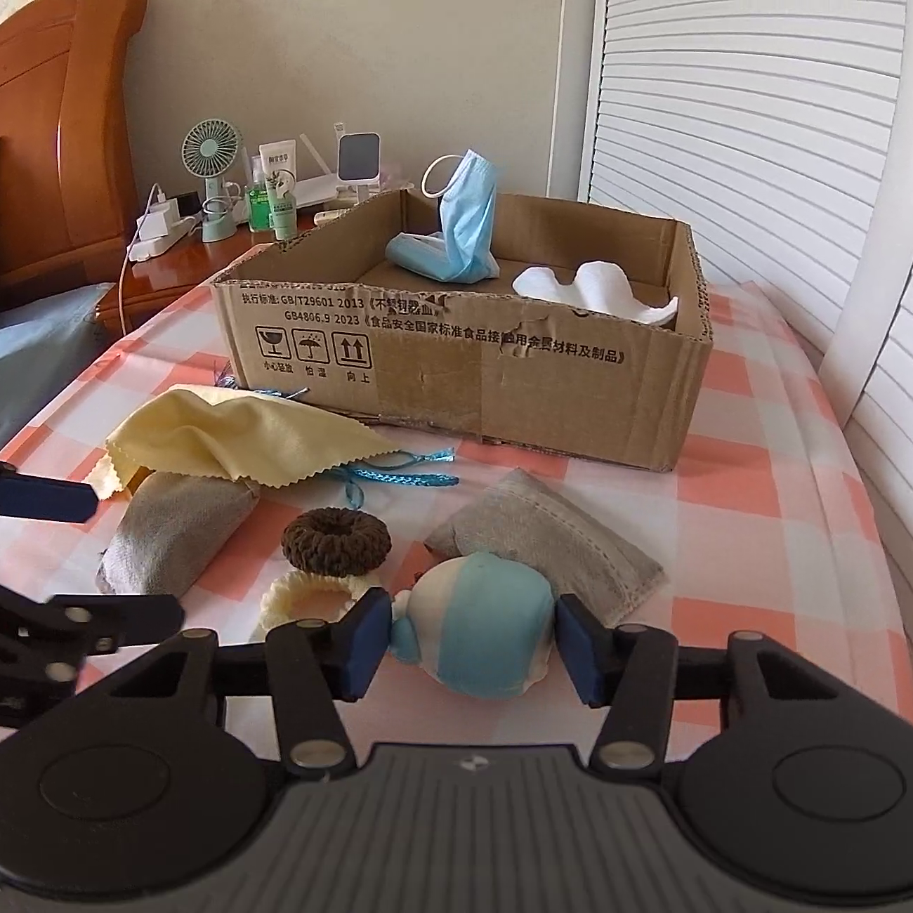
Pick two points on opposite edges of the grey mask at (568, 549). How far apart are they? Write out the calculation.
Real size ≈ 8.8 cm
Opposite edges: (462, 507), (660, 586)
Apparent size = √((660 - 462)² + (586 - 507)²) = 213 px
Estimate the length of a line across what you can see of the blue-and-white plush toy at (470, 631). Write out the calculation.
Real size ≈ 3.8 cm
Opposite edges: (457, 693), (488, 552)
Apparent size = √((488 - 457)² + (693 - 552)²) = 144 px
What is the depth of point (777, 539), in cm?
21.7
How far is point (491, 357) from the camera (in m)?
0.23
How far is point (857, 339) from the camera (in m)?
0.30
